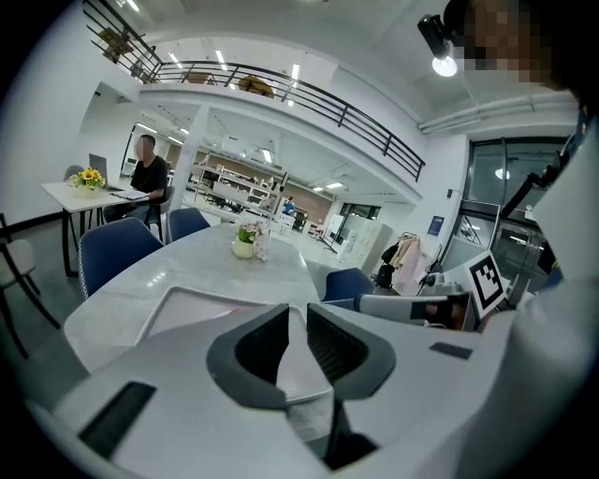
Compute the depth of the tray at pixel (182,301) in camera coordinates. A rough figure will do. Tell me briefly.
I'd estimate 28 cm.
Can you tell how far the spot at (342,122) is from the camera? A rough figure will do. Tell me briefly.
Depth: 246 cm.
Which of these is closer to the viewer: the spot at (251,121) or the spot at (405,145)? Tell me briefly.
The spot at (251,121) is nearer.
